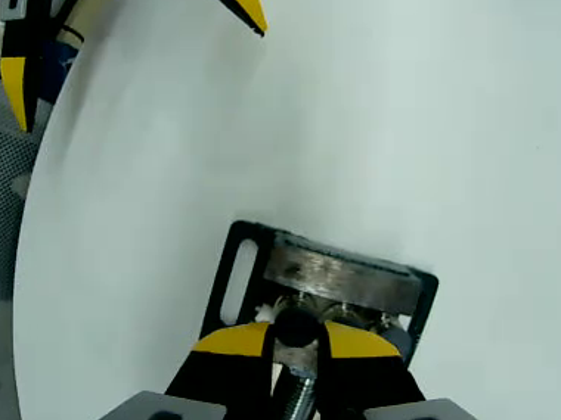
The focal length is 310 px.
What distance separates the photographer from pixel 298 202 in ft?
0.630

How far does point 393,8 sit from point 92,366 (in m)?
0.369

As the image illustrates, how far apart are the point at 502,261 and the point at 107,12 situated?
382mm

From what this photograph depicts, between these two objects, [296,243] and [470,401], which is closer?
[296,243]

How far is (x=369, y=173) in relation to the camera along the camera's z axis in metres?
0.191

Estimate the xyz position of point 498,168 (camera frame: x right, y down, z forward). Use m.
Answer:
(0.158, -0.026, 0.187)

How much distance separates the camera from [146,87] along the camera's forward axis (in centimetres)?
20.0

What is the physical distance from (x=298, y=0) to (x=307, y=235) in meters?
0.172

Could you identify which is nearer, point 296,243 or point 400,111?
point 296,243

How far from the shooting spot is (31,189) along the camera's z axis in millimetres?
203

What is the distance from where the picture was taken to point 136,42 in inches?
7.94

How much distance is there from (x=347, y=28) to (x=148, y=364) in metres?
0.283

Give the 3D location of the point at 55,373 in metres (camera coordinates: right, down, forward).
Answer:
(-0.199, 0.152, 0.197)

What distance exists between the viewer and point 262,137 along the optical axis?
0.638 feet

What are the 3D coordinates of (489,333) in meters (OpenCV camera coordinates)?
(0.154, 0.098, 0.184)

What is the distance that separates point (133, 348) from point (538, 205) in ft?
1.056

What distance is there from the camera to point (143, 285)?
19.5 centimetres

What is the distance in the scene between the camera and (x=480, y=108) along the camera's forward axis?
0.188m

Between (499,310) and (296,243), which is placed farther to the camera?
(499,310)

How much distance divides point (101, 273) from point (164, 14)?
205 mm

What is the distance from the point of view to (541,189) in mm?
184
